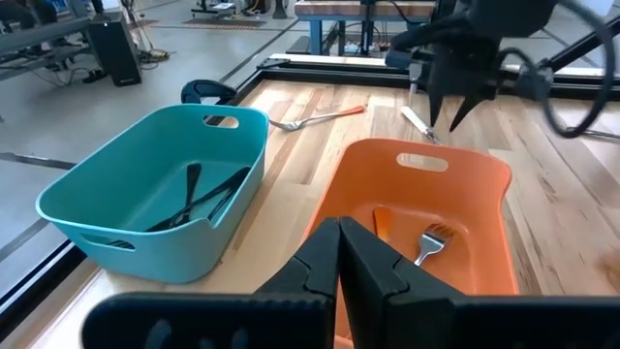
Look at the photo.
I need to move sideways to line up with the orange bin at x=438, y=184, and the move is 11 cm to the right.
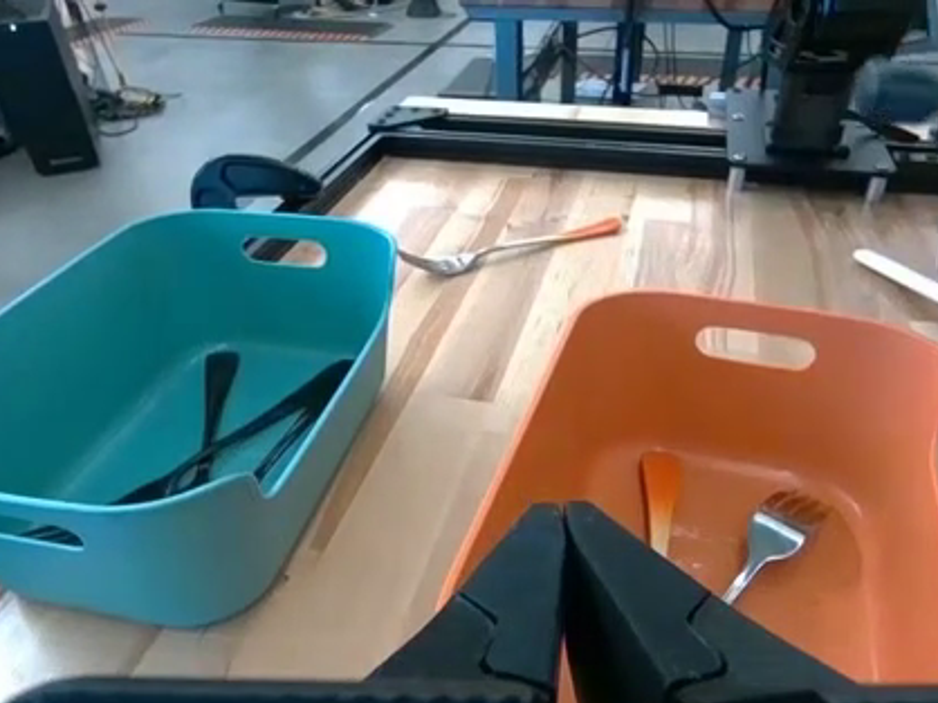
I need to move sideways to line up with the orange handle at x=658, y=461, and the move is 6 cm to the right.
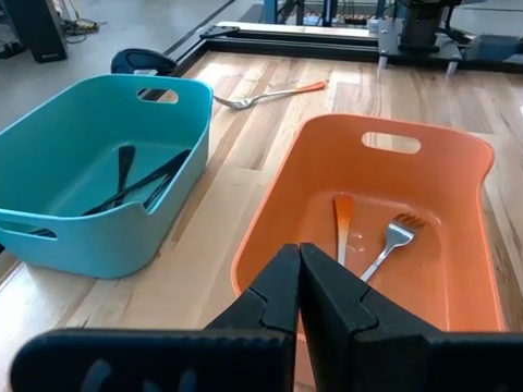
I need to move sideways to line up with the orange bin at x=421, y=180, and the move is 12 cm to the right.
